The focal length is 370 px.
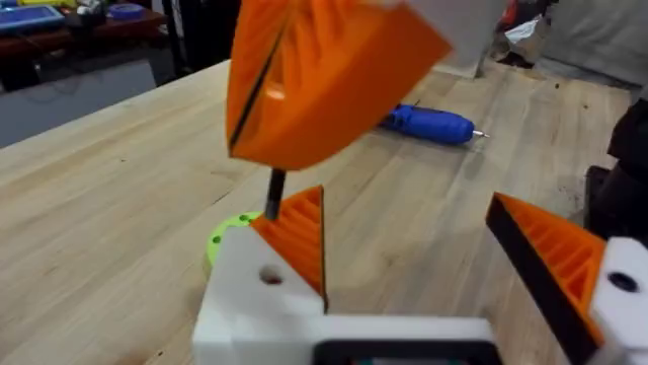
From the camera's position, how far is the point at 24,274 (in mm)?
347

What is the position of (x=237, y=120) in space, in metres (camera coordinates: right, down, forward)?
(-0.024, -0.019, 0.106)

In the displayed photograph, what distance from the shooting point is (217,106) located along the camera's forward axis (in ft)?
2.087

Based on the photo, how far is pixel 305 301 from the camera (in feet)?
0.471

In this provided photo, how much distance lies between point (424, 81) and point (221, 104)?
0.419m

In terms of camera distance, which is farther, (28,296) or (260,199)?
(260,199)

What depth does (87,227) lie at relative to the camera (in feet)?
1.305

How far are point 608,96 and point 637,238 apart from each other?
491mm

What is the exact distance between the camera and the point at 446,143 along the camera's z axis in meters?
0.569

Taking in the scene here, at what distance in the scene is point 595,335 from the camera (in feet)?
0.325

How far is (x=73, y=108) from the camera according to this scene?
1386 mm

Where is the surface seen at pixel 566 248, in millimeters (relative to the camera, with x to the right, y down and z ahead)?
(84, 21, 125)

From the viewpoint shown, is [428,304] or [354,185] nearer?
[428,304]

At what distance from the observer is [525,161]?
541 mm

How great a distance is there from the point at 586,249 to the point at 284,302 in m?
0.106

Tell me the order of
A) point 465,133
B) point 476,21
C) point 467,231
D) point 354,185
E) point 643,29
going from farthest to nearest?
point 643,29 > point 465,133 > point 354,185 > point 467,231 > point 476,21

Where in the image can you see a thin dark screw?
[273,193]

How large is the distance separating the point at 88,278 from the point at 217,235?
122mm
